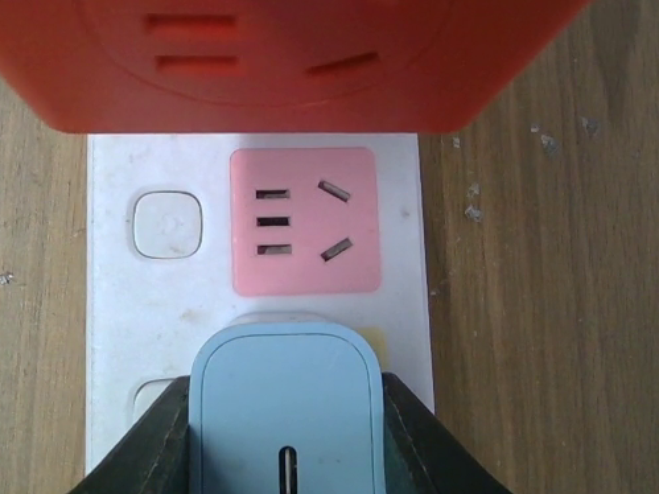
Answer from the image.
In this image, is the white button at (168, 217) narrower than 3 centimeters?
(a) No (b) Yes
b
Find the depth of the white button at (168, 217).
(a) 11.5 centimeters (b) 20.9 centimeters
a
